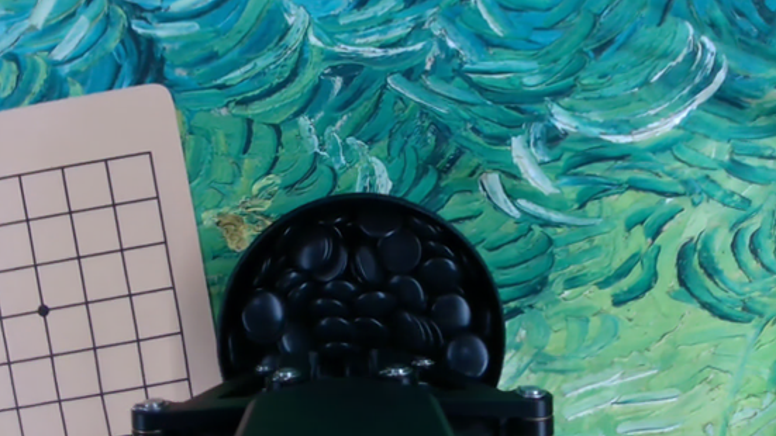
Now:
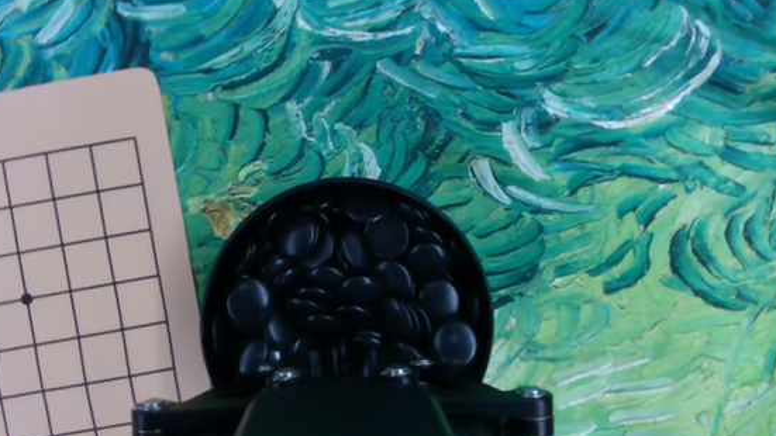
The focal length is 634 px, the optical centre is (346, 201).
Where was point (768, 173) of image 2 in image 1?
[773, 187]
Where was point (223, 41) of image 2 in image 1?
[236, 57]
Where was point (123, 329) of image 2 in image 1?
[138, 340]
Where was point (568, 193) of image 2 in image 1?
[577, 206]
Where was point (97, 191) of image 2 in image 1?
[113, 205]
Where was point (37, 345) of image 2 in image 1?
[53, 356]
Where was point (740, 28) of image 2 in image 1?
[745, 44]
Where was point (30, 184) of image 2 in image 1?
[46, 198]
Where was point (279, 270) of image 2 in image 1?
[293, 284]
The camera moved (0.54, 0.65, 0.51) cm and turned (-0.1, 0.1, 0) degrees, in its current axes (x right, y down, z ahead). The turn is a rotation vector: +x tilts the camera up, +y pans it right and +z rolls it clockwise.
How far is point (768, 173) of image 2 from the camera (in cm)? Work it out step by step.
Match in image 1: (773, 187)
Lens distortion: small
With the camera's turn undone = (773, 187) rotated by (0.1, -0.1, 0) degrees = (771, 186)
Disparity in y = 186 - 173 = 13 px
Pixels from centre = 186 - 201 = -15 px
Depth = (focal length * move down - pixels from centre * move ahead) / disparity = (634 * 0.65 - (-15) * 0.51) / 13 = (412.1 - (-7.65)) / 13 = 419.75 / 13 = 32.3 cm
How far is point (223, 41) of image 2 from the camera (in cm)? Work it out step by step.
Match in image 1: (236, 57)
Lens distortion: small
With the camera's turn undone = (236, 57) rotated by (0.1, -0.1, 0) degrees = (235, 56)
Disparity in y = 56 - 41 = 15 px
Pixels from centre = 56 - 201 = -145 px
Depth = (focal length * move down - pixels from centre * move ahead) / disparity = (634 * 0.65 - (-145) * 0.51) / 15 = (412.1 - (-73.95)) / 15 = 486.05 / 15 = 32.4 cm
